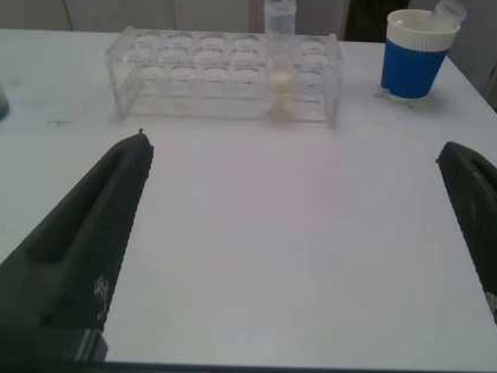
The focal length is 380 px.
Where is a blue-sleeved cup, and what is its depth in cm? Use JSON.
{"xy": [420, 39], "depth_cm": 39.9}
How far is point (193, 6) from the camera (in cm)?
123.7
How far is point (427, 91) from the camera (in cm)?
45.4
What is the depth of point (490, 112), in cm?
45.0
